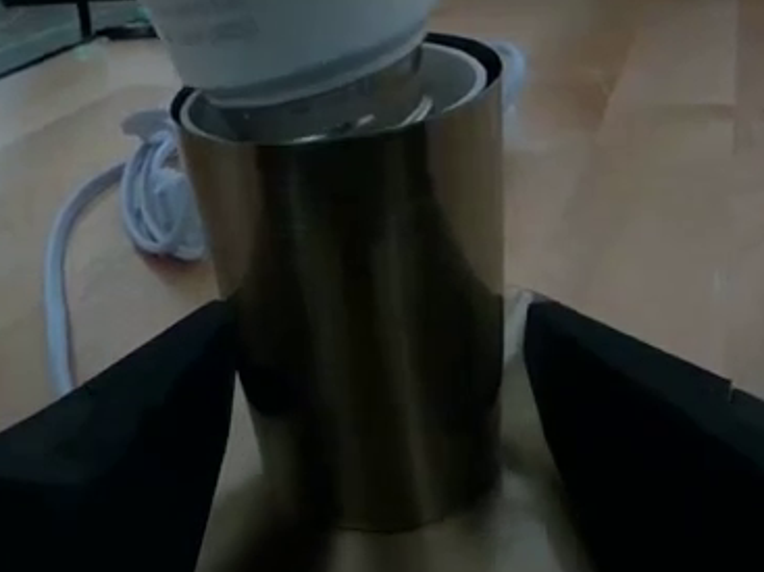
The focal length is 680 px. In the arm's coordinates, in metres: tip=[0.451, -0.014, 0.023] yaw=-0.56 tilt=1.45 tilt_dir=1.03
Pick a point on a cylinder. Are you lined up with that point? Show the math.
Cylinder: pixel (354, 221)
Spot straight below the gripper: (395, 483)
Offset right in the picture: about -0.002 m
Offset up in the picture: about -0.018 m (measured in the arm's xy plane; from this camera angle, the point appears above the landing spot)
Picture right, in the arm's axes = (cos(yaw), sin(yaw)) = (cos(-0.56), sin(-0.56)) = (0.847, -0.531)
Picture up, in the arm's axes = (-sin(yaw), cos(yaw)) = (0.531, 0.847)
Move = offset right * picture right + offset up * picture up = -0.002 * (0.847, -0.531) + (-0.018) * (0.531, 0.847) = (-0.011, -0.014) m
New position = tip + move = (0.451, -0.014) + (-0.011, -0.014) = (0.440, -0.028) m
Length of the move = sqrt((-0.011)^2 + (-0.014)^2) = 0.018 m
Lined up (within 0.02 m)? 0.018 < 0.02, so yes
